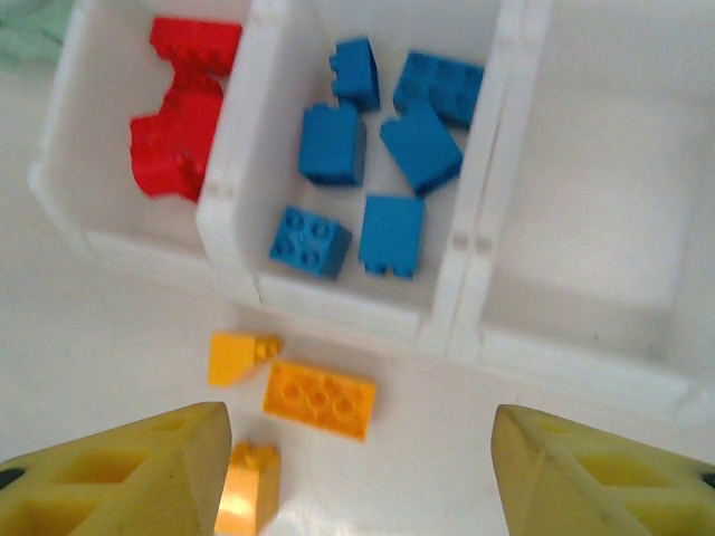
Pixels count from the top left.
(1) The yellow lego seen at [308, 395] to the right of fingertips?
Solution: No.
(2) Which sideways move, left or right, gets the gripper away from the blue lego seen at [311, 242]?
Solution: Right.
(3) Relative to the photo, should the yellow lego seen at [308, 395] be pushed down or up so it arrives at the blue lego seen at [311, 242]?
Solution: Up.
